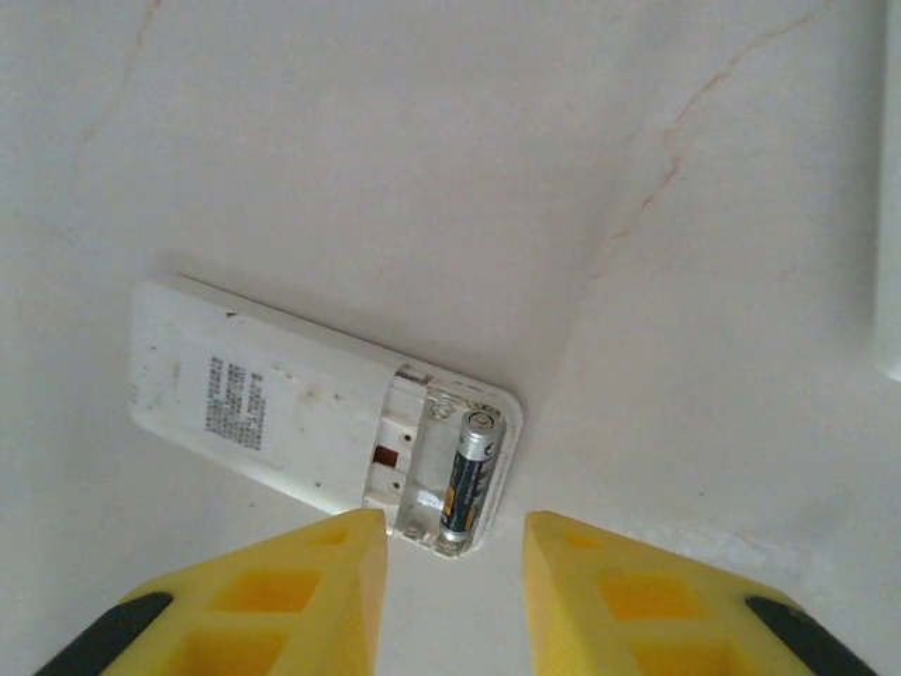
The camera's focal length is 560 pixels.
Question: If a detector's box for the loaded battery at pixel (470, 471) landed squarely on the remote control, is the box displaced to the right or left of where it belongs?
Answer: left

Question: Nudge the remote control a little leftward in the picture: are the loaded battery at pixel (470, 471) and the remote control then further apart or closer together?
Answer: further apart

